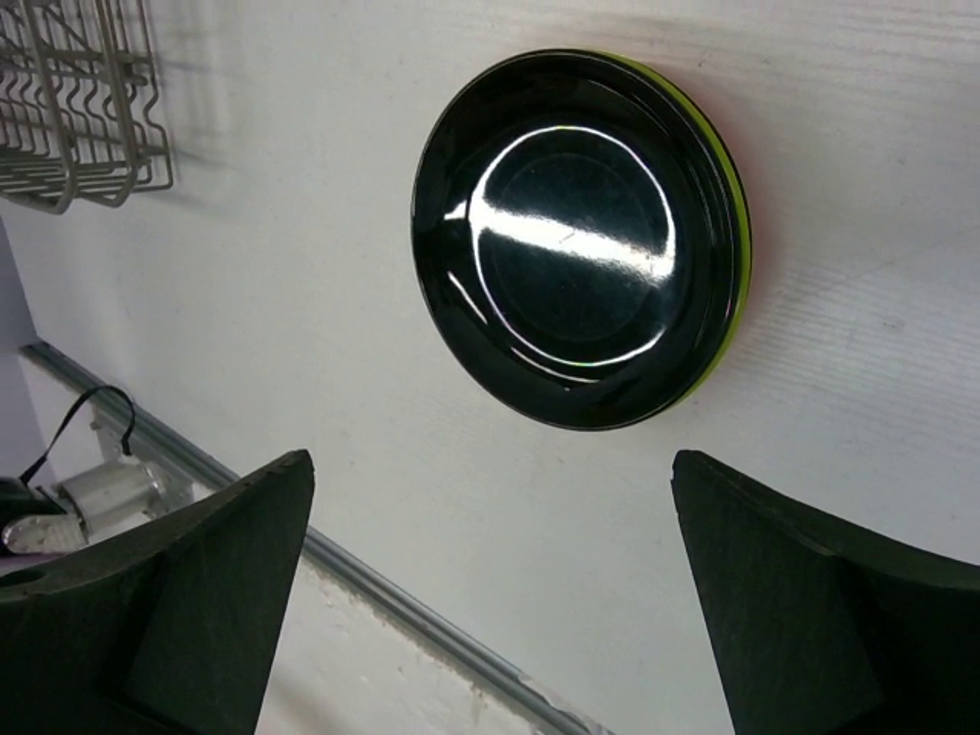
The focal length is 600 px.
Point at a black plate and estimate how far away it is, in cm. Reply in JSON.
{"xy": [579, 218], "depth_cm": 23.6}
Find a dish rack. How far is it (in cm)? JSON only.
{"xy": [80, 91], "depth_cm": 47.2}
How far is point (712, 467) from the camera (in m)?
0.126
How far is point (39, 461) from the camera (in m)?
0.847
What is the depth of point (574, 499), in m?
0.320
